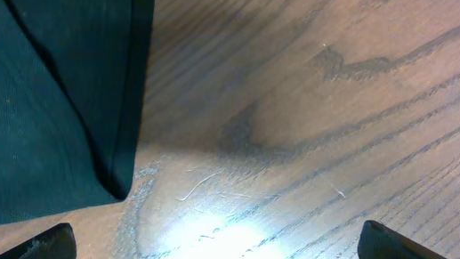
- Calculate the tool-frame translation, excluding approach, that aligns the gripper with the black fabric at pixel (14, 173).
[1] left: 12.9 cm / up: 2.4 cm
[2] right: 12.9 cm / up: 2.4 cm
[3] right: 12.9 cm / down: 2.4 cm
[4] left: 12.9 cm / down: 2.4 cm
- 4
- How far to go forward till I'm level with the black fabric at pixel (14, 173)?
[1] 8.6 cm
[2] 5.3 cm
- 1
